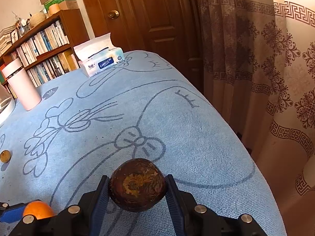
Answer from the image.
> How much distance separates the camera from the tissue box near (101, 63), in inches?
16.4 inches
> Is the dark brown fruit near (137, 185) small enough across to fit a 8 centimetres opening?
Yes
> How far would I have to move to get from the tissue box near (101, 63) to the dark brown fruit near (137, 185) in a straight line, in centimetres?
41.3 centimetres
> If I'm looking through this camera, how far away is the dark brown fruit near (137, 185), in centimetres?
10.3 centimetres
